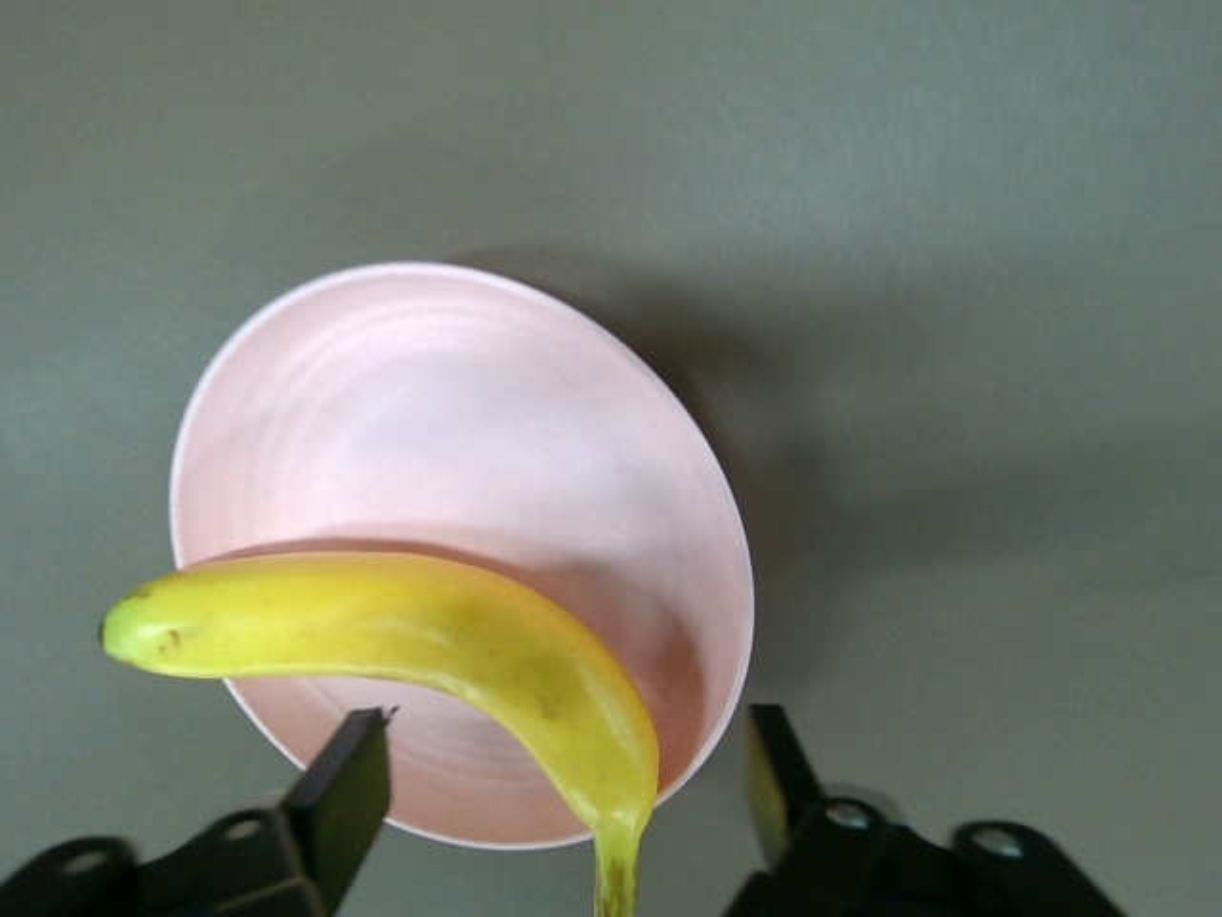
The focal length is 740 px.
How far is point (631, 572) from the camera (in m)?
0.241
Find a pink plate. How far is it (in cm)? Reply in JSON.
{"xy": [440, 409], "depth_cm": 24.1}
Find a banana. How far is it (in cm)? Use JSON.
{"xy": [455, 629], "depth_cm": 22.1}
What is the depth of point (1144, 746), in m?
0.222
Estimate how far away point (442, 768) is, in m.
0.273
